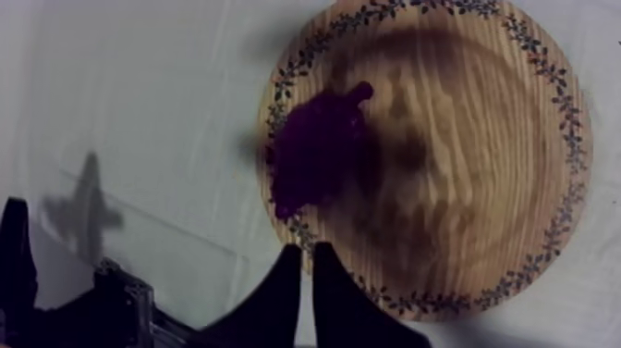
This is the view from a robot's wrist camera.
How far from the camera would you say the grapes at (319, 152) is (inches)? 11.2
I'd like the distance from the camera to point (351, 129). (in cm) 28.6
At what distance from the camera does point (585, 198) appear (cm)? 26.6
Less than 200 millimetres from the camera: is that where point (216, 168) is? Nope
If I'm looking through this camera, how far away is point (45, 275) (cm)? 52.3
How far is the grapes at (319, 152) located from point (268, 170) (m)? 0.076
